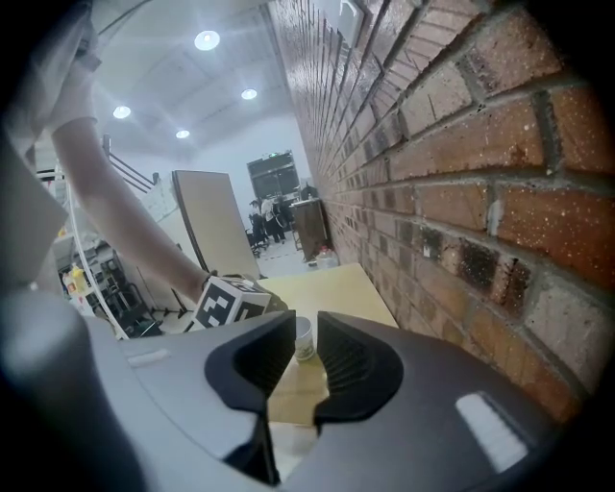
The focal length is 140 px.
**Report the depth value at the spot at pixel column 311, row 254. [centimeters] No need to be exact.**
About 222 cm.

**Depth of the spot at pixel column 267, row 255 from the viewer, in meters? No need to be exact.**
Roughly 3.68 m from the viewpoint.

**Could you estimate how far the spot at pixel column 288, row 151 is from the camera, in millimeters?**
Roughly 4756 mm.

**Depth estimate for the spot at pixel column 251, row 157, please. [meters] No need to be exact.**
Close to 4.72 m.

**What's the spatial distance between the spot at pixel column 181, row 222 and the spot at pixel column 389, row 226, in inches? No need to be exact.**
About 74 in apart.

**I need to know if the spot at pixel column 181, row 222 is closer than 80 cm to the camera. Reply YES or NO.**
NO

